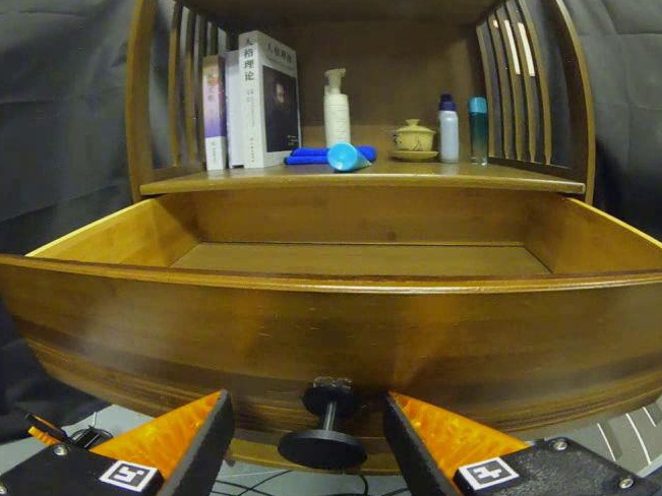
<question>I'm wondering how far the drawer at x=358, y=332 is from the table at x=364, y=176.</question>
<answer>approximately 233 mm</answer>
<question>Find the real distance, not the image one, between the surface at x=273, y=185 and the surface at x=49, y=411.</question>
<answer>approximately 1033 mm</answer>
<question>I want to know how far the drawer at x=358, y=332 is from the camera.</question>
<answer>approximately 129 mm</answer>
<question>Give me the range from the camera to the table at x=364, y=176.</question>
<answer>approximately 326 mm</answer>
